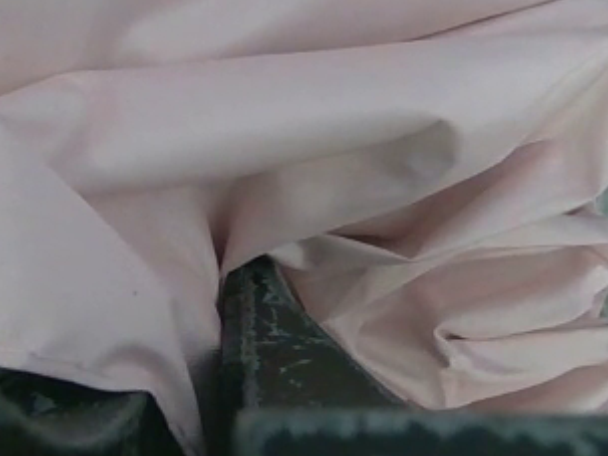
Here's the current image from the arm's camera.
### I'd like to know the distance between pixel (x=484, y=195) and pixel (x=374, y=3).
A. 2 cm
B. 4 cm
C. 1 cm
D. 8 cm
B

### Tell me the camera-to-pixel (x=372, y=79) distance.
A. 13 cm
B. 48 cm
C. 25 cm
A

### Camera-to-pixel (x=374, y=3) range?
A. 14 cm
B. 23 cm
A

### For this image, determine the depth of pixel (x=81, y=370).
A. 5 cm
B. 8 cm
B

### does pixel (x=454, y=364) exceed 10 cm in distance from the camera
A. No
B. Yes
B

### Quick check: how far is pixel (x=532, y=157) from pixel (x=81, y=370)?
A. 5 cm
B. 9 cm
B

